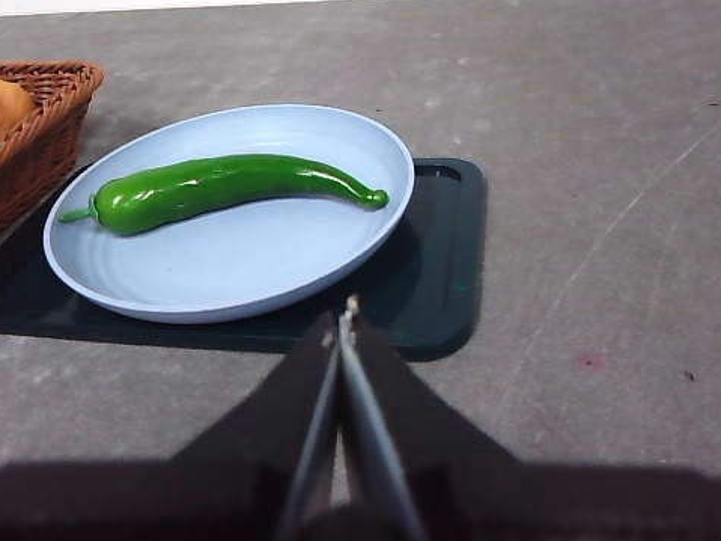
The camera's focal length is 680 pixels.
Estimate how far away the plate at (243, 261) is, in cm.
34.5
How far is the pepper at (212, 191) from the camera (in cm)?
37.5
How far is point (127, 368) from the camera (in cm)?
30.5
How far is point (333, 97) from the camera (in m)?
0.53
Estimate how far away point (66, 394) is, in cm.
29.5
